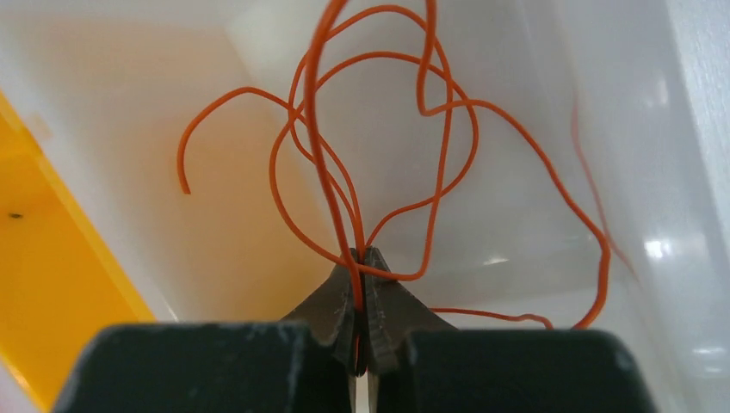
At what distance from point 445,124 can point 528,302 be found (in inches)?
3.03

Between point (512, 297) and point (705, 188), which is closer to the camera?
point (705, 188)

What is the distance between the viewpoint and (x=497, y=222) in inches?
5.44

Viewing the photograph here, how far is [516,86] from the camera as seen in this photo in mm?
120

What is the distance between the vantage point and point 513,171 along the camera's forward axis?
5.10 inches

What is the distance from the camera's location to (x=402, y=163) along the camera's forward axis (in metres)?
0.143

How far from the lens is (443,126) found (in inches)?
5.24

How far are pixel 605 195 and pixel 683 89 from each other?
0.036m

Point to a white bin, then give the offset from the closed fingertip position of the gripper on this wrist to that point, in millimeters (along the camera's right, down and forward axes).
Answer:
(516,215), offset (58, -14, -15)

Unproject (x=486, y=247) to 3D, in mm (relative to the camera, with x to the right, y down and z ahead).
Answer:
(49, 16, 143)

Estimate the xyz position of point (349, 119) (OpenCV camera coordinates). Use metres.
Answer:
(-0.005, -0.034, 0.145)

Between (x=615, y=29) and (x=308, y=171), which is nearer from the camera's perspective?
(x=615, y=29)

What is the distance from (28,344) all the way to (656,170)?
0.252 m

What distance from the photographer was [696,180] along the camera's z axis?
0.110 metres

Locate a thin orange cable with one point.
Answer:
(379, 129)

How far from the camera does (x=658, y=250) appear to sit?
0.121 meters

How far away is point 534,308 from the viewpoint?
144 millimetres

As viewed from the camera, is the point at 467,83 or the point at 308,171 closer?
the point at 467,83

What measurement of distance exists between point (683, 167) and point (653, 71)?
30mm
